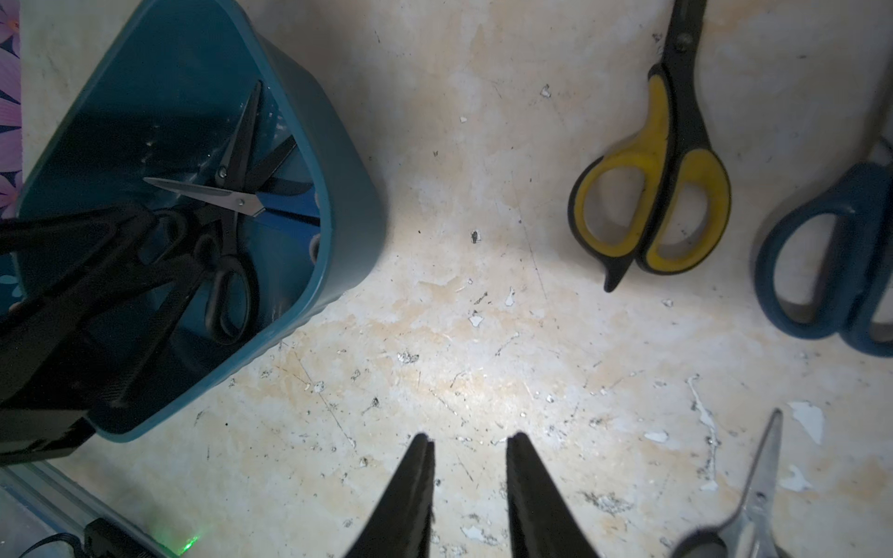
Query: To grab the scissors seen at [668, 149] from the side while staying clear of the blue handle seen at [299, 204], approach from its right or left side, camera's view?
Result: right
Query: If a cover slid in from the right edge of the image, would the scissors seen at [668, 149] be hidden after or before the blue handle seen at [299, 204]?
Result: before
